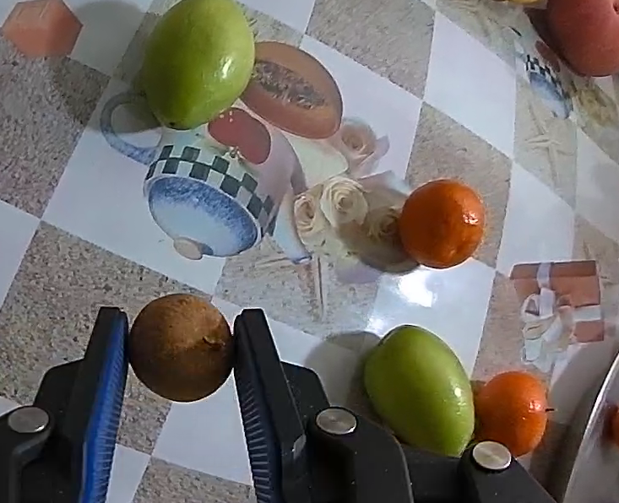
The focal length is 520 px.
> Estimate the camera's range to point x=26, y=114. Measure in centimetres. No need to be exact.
16 cm
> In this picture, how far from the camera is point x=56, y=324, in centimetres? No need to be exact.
16 cm
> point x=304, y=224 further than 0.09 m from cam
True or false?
True
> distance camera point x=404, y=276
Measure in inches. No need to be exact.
9 in
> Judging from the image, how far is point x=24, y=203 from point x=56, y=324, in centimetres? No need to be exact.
4 cm
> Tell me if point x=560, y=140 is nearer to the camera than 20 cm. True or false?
False
